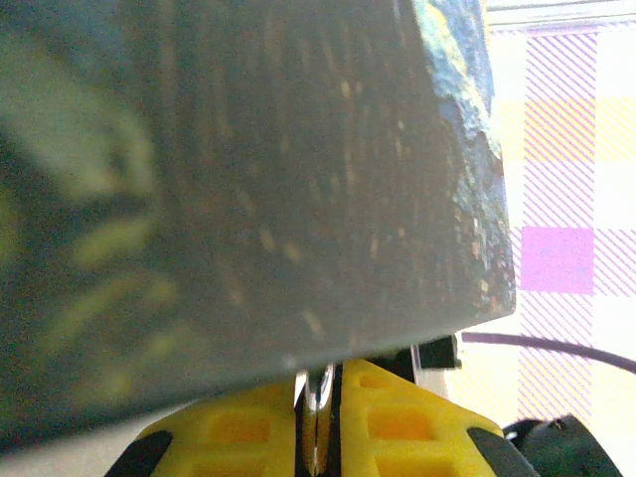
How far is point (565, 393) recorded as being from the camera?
19.78 inches

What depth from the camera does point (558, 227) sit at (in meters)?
0.518

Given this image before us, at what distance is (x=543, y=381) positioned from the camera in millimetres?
509

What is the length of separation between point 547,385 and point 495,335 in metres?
0.088

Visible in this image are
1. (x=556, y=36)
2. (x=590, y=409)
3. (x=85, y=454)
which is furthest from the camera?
(x=556, y=36)

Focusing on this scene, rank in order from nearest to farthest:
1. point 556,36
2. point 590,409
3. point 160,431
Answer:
point 160,431, point 590,409, point 556,36

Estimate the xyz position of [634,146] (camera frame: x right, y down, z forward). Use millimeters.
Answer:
(422, -122, 505)

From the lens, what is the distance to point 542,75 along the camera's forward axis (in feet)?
1.759

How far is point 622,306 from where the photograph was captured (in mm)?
495

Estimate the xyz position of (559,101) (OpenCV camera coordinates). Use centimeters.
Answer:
(33.9, -18.9, 52.9)

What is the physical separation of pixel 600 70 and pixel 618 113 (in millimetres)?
65

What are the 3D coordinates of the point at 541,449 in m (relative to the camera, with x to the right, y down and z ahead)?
(0.125, 0.115, 0.211)

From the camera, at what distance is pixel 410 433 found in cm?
6.8

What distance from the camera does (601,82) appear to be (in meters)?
0.519

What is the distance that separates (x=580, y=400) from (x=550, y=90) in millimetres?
415

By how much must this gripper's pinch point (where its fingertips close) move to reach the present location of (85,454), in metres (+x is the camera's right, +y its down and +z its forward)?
(-0.071, 0.032, 0.028)

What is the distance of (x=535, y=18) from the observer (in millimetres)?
526

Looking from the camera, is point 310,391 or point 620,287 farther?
point 620,287

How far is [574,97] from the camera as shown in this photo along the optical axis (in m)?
0.525

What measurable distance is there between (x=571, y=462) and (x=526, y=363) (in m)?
0.347

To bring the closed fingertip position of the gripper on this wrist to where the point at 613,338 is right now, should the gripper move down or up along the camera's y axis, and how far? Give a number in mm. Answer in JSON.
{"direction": "down", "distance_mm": 91}

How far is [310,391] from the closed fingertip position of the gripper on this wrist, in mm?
26

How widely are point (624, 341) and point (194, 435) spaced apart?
0.608 metres

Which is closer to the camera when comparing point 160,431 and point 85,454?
point 160,431

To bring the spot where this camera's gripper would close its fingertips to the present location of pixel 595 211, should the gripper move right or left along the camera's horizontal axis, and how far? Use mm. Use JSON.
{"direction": "right", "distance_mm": 374}

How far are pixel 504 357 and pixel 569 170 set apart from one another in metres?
0.267

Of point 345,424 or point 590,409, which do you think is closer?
point 345,424
